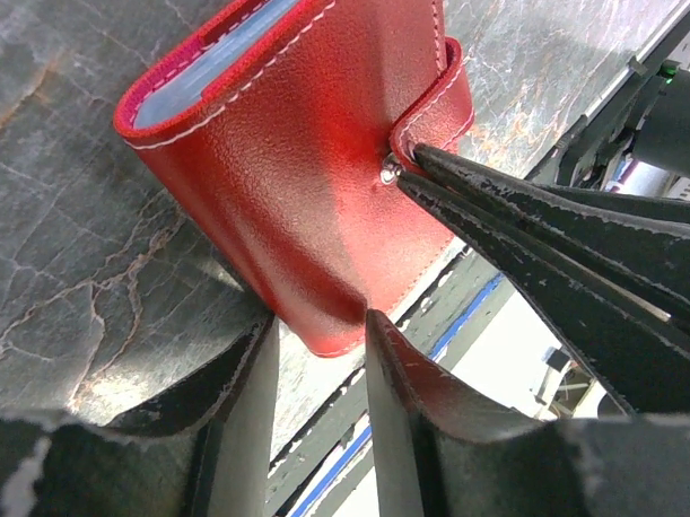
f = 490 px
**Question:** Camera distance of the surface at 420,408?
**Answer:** About 7.5 cm from the camera.

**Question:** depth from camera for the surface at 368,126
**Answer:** I'd say 10.9 cm.

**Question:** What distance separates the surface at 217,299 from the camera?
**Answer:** It's roughly 12.8 cm from the lens.

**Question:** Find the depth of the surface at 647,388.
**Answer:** The depth is 7.8 cm.

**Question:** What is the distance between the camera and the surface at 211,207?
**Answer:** Estimated at 9.3 cm.

